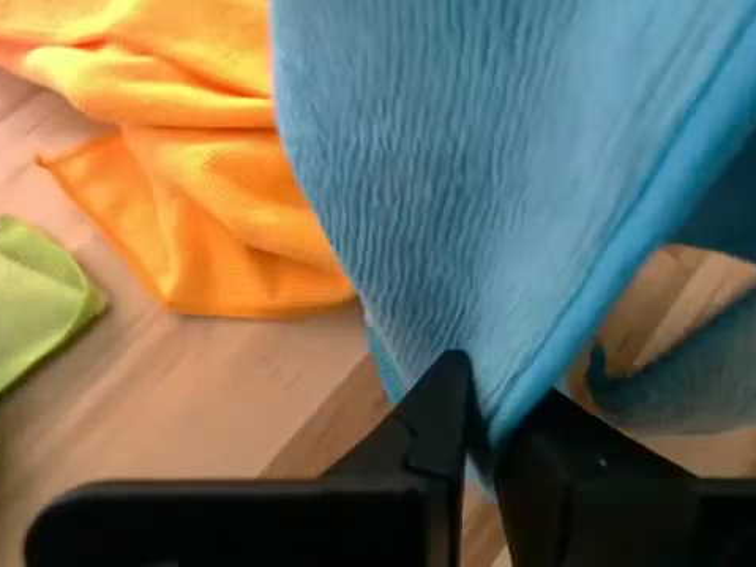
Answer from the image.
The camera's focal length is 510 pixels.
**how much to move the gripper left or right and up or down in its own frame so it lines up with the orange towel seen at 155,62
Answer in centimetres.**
Move the gripper 13.4 cm to the left and 7.2 cm up.

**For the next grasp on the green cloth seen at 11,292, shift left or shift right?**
left

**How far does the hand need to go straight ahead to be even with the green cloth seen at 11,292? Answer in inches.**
4.0 in or so.

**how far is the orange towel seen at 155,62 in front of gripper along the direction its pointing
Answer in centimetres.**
Roughly 14.7 cm ahead of the tips.

